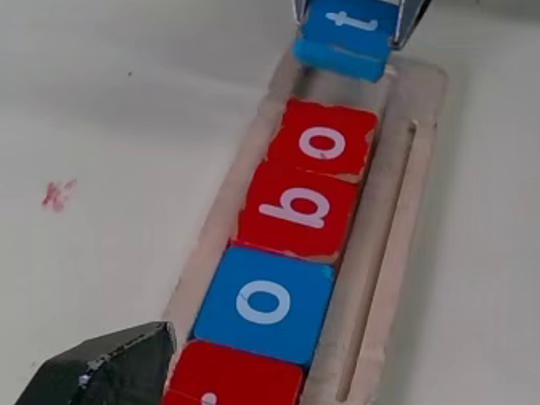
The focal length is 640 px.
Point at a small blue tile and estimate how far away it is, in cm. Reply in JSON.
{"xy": [264, 304], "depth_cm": 16.5}
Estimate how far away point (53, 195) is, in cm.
18.5
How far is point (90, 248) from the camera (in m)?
0.18
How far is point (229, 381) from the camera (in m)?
0.15
